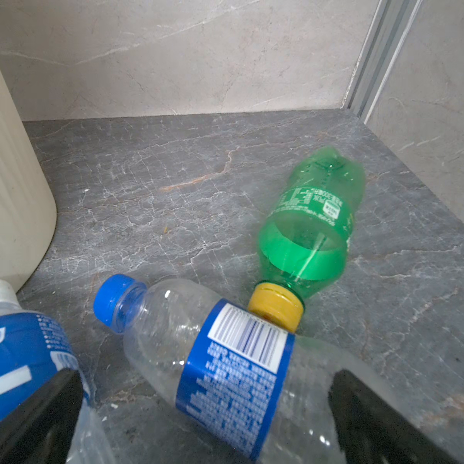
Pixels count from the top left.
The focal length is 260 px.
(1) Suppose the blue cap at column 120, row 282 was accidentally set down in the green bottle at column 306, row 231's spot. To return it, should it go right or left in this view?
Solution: left
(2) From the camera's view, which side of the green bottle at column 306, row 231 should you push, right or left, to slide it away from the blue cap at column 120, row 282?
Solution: left
